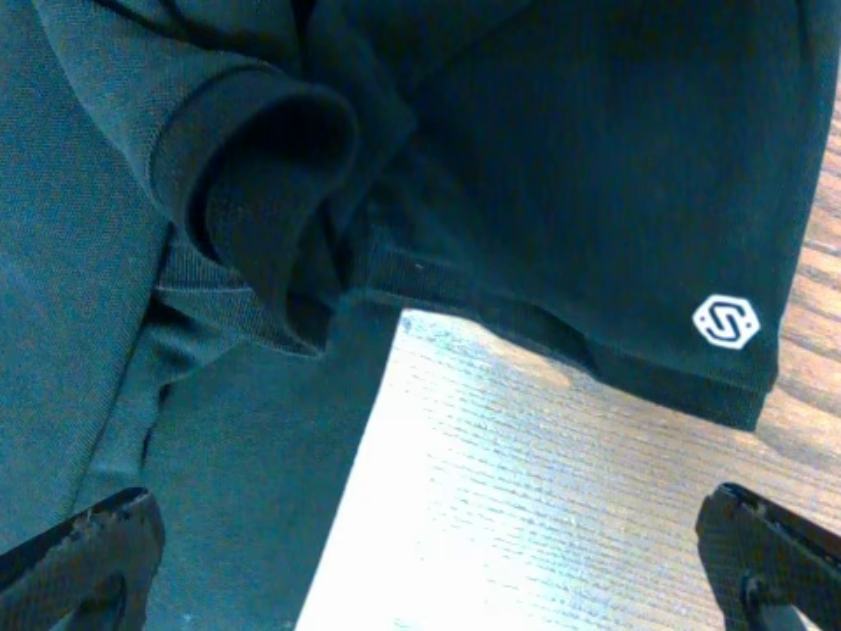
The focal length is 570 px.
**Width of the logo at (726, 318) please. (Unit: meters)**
0.018 m

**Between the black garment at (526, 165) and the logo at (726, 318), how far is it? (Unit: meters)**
0.080 m

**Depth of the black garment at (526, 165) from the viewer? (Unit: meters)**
0.171 m

